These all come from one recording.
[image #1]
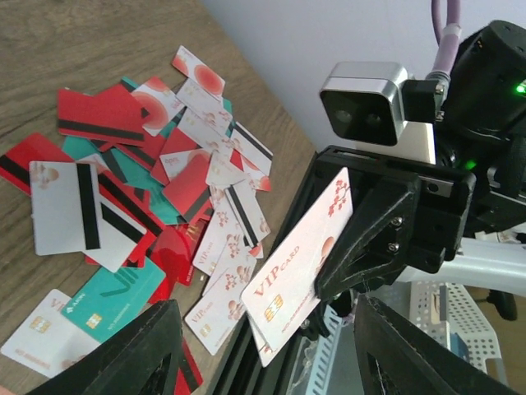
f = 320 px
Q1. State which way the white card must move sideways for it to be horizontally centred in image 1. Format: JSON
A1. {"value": "right"}

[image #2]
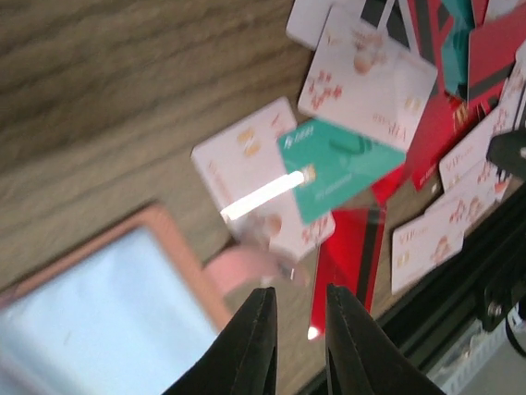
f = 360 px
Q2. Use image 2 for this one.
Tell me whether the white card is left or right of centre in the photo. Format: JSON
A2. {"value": "right"}

